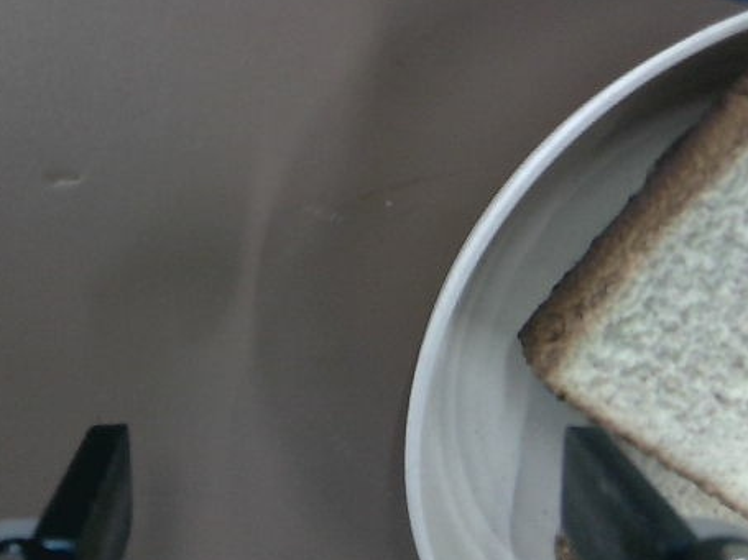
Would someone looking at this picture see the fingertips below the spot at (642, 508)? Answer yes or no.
no
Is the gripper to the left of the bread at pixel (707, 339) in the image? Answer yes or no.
yes
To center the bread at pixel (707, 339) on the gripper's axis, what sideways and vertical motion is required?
right by 7.9 cm, then up by 2.2 cm
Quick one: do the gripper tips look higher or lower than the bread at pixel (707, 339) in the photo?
lower
